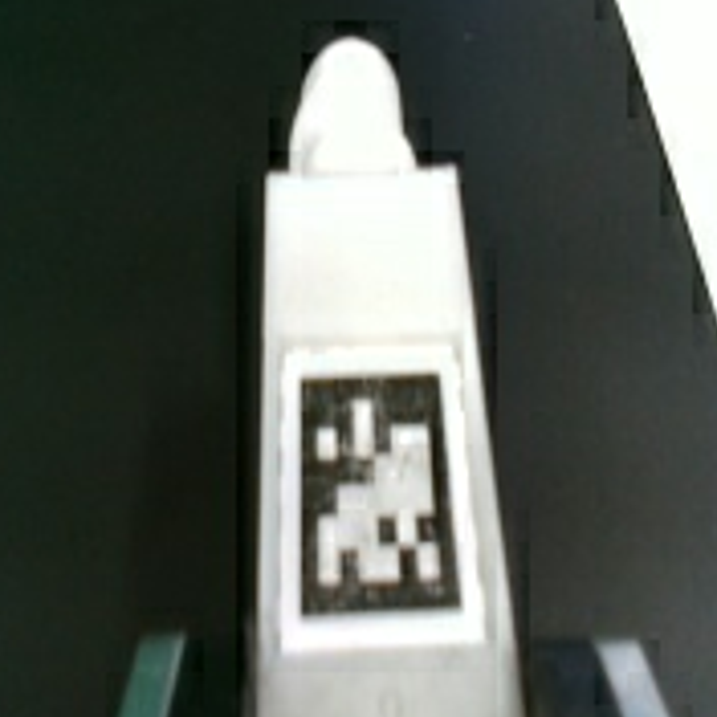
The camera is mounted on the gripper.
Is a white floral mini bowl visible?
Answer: No
From the surface at (x=604, y=217), how far is the surface at (x=87, y=164)?
Answer: Roughly 115 mm
quick q: the white leg post at (x=372, y=340) under 58 mm from the cam?
Answer: No
